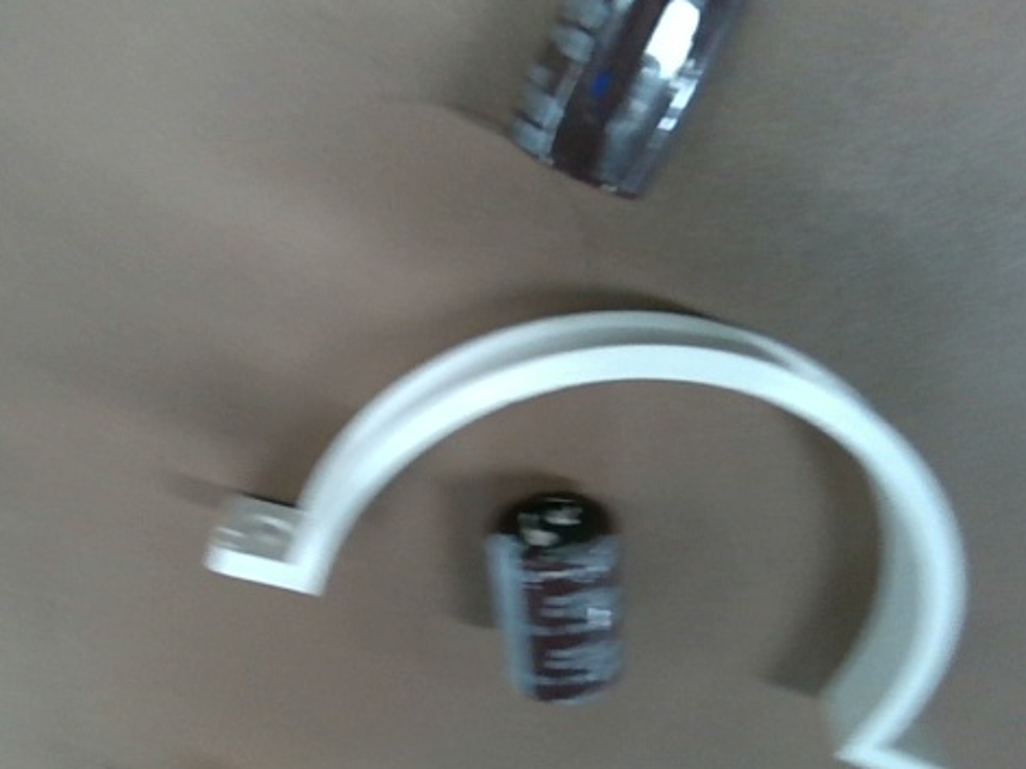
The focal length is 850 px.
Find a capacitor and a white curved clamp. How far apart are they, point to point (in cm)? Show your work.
Capacitor: pixel (555, 546), depth ~ 19.7 cm
White curved clamp: pixel (266, 541), depth ~ 20.7 cm
Offset in the image plane ~ 6.9 cm
Depth offset = 20.7 - 19.7 = 1.0 cm
Total distance = sqrt(offset in the image plane**2 + depth offset**2) = sqrt(6.9**2 + 1.0**2) = 7.0 cm
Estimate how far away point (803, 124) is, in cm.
16.7
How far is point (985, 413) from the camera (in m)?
0.197
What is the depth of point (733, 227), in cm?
17.8
